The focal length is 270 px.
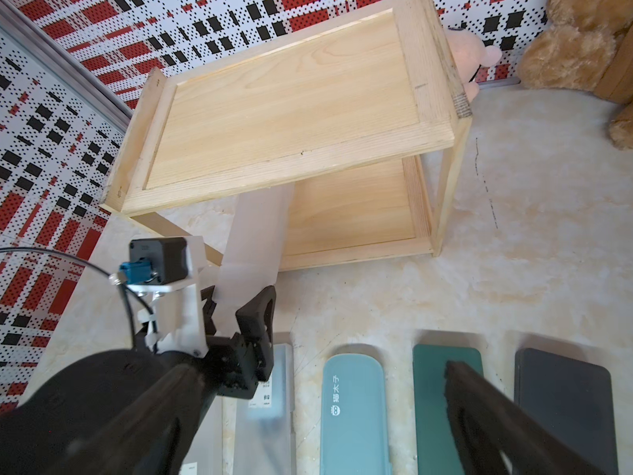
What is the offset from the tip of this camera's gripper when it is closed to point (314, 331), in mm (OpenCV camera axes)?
(-3, 74, 280)

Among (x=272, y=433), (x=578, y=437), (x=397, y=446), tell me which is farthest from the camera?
(x=272, y=433)

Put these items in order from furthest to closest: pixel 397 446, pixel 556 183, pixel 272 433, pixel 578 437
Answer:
pixel 556 183 → pixel 272 433 → pixel 397 446 → pixel 578 437

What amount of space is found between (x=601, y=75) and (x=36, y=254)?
989 mm

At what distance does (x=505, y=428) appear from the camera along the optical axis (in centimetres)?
6.7

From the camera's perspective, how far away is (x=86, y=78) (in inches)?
22.89

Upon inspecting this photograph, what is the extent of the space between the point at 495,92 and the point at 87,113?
860 millimetres

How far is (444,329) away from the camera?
13.08 inches

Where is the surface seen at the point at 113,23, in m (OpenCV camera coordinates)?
(-0.366, -0.359, 0.473)

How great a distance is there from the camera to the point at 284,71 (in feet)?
0.915

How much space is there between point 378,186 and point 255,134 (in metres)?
0.230

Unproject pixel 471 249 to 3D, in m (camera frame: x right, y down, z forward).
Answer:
(0.210, 0.015, 0.360)

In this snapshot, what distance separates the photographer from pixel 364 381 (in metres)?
0.315

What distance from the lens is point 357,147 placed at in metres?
0.208

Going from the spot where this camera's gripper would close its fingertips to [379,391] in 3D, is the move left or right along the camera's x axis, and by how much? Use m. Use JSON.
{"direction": "right", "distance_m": 0.071}

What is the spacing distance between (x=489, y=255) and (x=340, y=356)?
230 millimetres

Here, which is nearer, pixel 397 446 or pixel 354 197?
pixel 397 446

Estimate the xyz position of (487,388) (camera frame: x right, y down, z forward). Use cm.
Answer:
(5.0, 4.1, 7.8)

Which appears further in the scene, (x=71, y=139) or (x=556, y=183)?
(x=71, y=139)

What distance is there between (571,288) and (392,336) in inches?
8.37

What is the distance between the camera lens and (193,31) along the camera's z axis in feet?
1.545

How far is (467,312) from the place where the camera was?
333mm

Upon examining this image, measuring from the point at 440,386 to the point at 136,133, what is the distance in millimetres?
419

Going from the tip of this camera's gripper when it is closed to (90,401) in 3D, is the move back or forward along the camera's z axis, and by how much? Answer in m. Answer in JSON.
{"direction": "forward", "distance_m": 0.024}

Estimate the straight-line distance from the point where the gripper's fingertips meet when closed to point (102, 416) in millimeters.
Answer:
99

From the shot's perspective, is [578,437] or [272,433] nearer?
[578,437]

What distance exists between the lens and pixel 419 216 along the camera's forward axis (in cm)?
37.8
